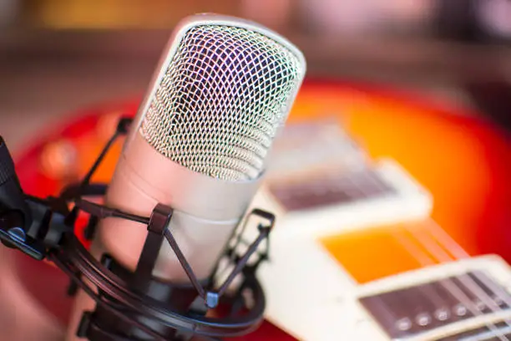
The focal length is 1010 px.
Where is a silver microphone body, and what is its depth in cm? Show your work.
Location: (200, 142)
Opposite edges: (75, 338), (258, 27)
Apparent size = sqrt((258 - 75)^2 + (338 - 27)^2) = 361 px
Actual size ≈ 13.5 cm
Distance from the camera = focal length * actual size / apparent size = 1010 * 13.5 / 361 = 37.8 cm
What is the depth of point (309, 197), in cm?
56.1
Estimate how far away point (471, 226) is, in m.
0.551
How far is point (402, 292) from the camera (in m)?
0.484
